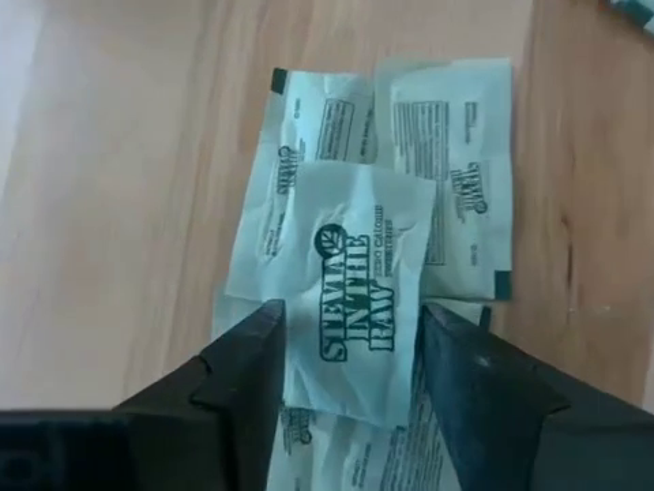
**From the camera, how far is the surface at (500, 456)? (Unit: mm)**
72 millimeters

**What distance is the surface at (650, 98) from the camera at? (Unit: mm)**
110 millimeters

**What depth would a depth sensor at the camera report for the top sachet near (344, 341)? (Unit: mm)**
109 millimeters

